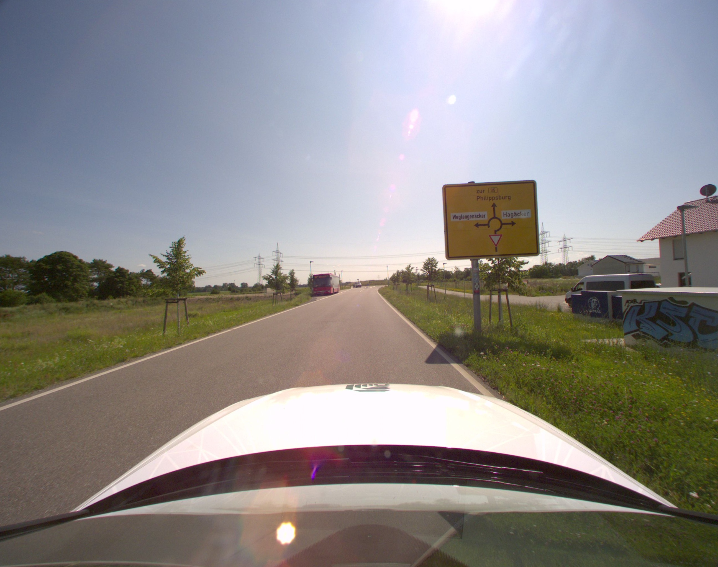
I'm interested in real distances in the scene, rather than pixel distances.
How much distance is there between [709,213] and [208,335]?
32.7 m

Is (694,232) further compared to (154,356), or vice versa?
(694,232)

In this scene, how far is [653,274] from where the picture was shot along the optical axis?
57.5 feet

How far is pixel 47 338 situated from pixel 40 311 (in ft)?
111

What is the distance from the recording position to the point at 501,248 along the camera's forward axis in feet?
28.4

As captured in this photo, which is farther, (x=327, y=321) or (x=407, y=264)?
(x=407, y=264)

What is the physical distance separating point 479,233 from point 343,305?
11.6 metres

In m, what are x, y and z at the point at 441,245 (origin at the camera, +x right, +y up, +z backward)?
(2.54, 1.16, -8.78)

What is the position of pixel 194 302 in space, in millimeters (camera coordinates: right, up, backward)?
(-43133, -5186, -68426)

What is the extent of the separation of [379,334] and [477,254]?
409 cm

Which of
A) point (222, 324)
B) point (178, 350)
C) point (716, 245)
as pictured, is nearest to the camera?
point (178, 350)

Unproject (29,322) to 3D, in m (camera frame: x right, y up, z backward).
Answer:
(-44.23, -5.24, -35.48)

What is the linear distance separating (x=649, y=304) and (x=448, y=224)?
655 centimetres

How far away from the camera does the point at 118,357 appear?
5851mm

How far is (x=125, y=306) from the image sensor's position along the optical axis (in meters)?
55.8

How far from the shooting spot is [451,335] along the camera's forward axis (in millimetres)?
6401

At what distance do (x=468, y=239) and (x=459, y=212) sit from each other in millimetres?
904

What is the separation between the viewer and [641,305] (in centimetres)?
847

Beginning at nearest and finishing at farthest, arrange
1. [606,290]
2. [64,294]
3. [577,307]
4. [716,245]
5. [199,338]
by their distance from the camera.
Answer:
[199,338]
[606,290]
[577,307]
[716,245]
[64,294]

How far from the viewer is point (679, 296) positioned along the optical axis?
24.6ft

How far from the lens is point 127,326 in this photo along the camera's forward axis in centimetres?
2602

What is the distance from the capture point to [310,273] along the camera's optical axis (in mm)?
51502

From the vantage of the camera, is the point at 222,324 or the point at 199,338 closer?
the point at 199,338
